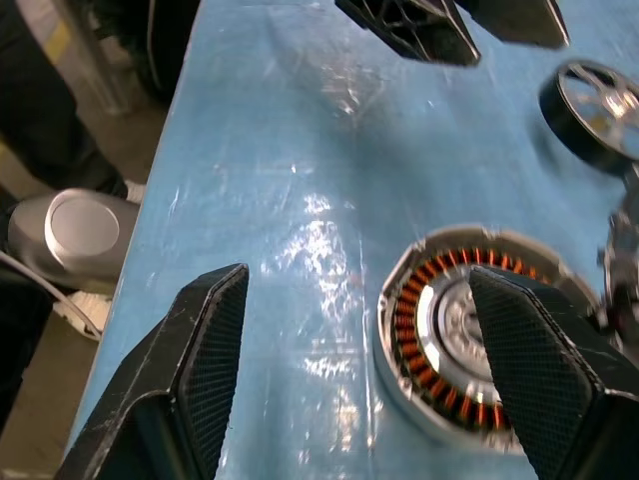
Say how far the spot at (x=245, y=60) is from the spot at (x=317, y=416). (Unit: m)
0.264 m
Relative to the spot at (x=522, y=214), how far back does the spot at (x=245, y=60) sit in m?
0.082 m
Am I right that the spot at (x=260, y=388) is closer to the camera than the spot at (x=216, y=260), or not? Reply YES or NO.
YES
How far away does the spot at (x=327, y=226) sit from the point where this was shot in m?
0.222 m
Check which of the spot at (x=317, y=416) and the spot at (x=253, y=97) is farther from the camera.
the spot at (x=253, y=97)
